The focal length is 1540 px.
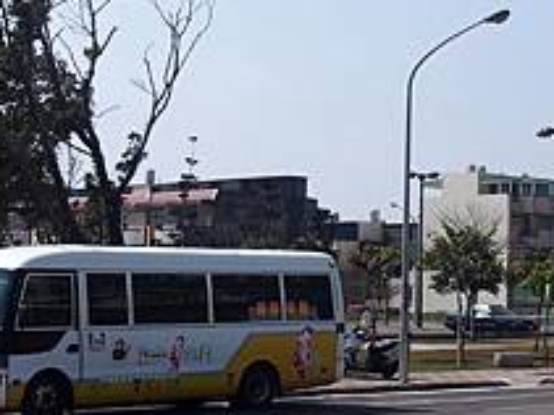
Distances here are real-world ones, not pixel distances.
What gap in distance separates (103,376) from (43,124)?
1741cm

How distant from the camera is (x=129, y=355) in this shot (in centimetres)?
2364

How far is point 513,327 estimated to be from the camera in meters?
77.1

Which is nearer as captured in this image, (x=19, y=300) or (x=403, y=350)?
(x=19, y=300)

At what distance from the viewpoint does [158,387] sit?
2404cm

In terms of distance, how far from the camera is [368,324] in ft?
146

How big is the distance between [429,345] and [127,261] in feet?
115

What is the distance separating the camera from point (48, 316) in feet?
74.5

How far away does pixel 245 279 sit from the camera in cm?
2550

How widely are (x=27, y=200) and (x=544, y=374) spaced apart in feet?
46.8

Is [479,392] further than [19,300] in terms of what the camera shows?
Yes

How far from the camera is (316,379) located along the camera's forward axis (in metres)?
26.8

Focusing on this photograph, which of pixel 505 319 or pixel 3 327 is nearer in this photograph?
pixel 3 327

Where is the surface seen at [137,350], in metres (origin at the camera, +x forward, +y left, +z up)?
(23.73, 2.11, -2.19)

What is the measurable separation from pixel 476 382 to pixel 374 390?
4.10 meters

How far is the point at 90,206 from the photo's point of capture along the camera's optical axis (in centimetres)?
4893

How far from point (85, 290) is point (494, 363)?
851 inches

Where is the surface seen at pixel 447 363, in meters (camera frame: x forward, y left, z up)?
(42.57, -4.73, -4.34)

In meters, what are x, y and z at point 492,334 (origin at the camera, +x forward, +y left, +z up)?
(74.71, -10.49, -6.21)

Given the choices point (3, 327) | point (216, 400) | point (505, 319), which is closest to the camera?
point (3, 327)

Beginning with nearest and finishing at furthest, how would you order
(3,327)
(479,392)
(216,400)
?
(3,327), (216,400), (479,392)

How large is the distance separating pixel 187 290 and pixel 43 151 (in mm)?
16803

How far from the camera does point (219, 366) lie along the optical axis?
81.8ft
